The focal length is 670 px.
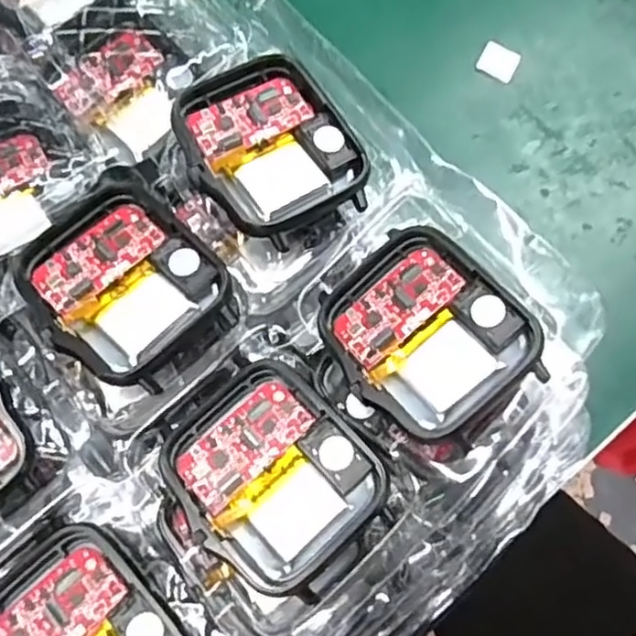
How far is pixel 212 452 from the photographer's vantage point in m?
0.15

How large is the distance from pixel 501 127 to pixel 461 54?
4.0 centimetres

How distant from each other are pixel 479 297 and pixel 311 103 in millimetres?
66

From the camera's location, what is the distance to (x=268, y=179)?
0.538ft

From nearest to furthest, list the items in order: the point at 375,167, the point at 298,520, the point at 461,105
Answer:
the point at 298,520, the point at 375,167, the point at 461,105

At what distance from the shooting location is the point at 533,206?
0.892ft

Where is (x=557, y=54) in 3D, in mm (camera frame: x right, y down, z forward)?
(106, -116, 298)

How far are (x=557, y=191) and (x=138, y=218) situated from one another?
0.600ft

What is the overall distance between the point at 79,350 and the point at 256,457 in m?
0.04

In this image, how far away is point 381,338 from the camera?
153mm

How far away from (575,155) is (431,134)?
60mm

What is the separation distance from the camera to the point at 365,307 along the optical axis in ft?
0.51

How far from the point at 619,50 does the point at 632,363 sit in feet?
0.48

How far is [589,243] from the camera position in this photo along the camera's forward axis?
0.27 metres

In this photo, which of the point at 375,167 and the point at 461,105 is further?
the point at 461,105

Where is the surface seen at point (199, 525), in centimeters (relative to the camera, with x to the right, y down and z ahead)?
(-2.5, 4.3, 14.0)

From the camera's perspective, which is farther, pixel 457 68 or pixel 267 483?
pixel 457 68

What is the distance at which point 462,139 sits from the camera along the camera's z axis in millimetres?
281

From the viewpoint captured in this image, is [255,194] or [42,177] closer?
[255,194]

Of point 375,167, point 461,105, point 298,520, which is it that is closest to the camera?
point 298,520

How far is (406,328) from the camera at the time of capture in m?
0.15

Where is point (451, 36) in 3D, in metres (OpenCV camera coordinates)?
(0.059, -0.124, 0.298)

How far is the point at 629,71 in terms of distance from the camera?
0.973ft
